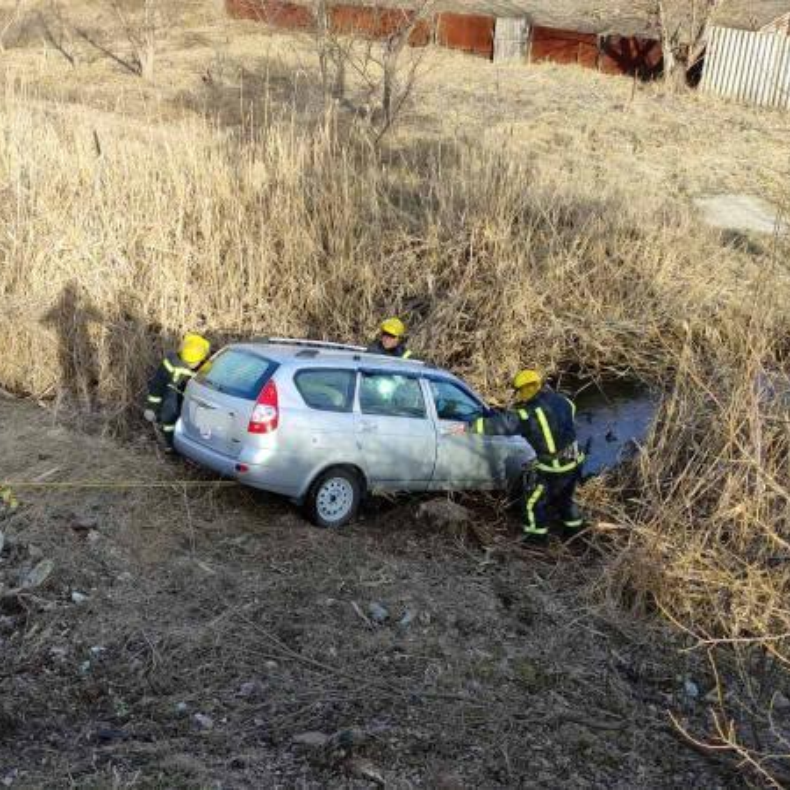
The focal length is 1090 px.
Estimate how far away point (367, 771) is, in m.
5.332
